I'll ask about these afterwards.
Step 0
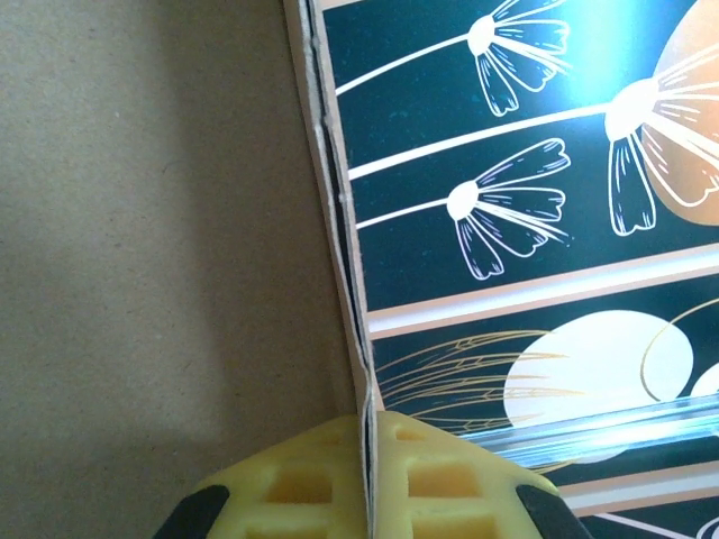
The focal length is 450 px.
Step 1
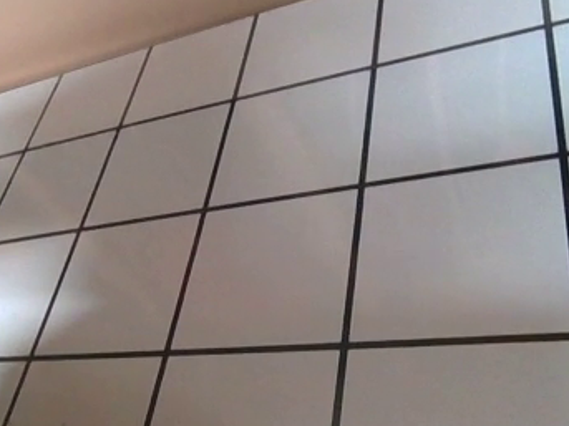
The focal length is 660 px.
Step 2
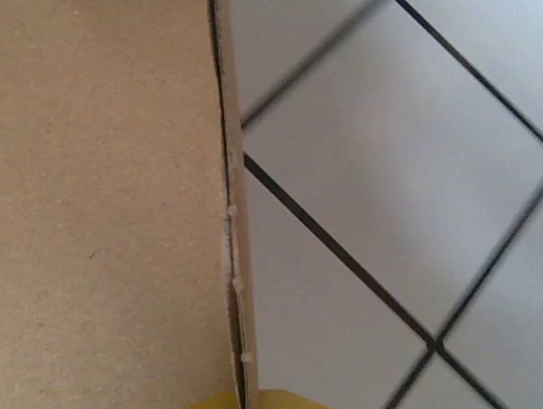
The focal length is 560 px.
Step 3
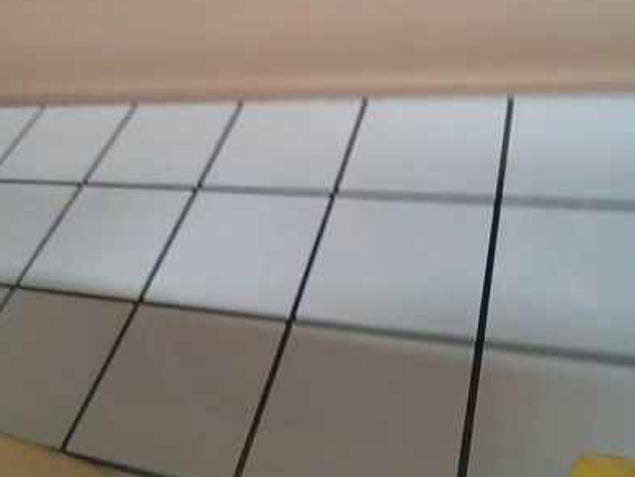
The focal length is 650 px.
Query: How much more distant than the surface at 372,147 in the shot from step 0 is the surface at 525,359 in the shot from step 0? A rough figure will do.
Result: 0.15 m
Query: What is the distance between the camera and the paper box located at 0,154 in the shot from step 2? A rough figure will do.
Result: 0.15 m
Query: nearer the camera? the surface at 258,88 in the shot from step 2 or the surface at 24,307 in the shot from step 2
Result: the surface at 24,307 in the shot from step 2
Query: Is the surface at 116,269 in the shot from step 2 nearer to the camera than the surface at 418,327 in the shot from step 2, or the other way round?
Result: the surface at 116,269 in the shot from step 2
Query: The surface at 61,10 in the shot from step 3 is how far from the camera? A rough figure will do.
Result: 0.53 m
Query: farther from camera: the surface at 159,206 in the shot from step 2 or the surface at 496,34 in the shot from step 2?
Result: the surface at 496,34 in the shot from step 2
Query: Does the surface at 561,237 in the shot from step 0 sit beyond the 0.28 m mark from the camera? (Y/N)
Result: Y
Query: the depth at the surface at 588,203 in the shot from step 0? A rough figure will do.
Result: 0.46 m
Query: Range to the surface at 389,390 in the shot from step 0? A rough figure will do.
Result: 0.59 m
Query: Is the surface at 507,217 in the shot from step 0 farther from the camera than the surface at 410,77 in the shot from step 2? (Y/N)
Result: Y
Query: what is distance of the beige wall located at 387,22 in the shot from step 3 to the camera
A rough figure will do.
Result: 0.47 m
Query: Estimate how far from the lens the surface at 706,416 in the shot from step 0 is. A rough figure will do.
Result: 0.61 m
